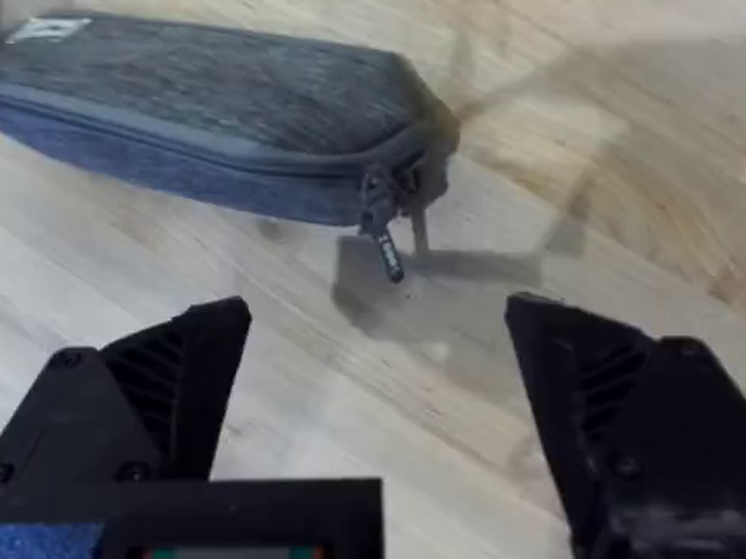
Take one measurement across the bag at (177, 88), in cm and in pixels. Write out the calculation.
Physical span ≈ 21.0 cm
Edges: (18, 31), (444, 185)
Apparent span = √((444 − 18)² + (185 − 31)²) = 453 px
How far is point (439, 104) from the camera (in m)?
0.26
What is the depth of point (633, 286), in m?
0.26
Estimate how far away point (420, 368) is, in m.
0.30
